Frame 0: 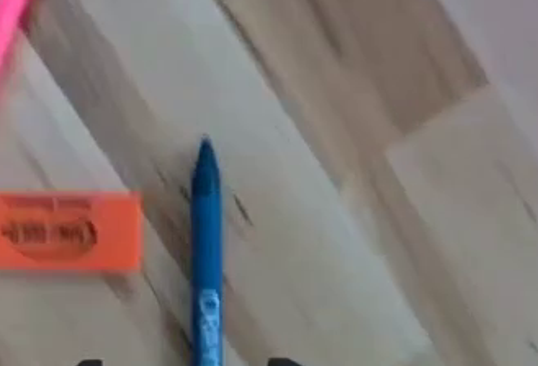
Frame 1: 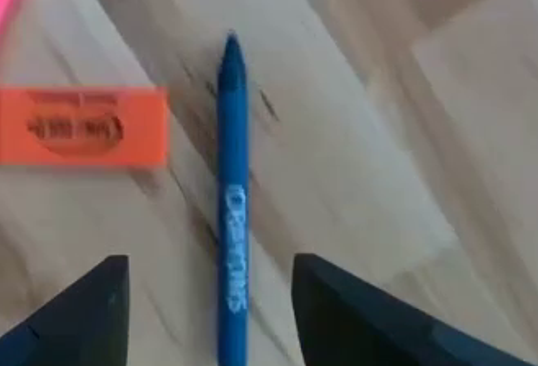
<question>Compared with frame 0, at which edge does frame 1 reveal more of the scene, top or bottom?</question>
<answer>bottom</answer>
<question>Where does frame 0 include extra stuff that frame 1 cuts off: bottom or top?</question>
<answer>top</answer>
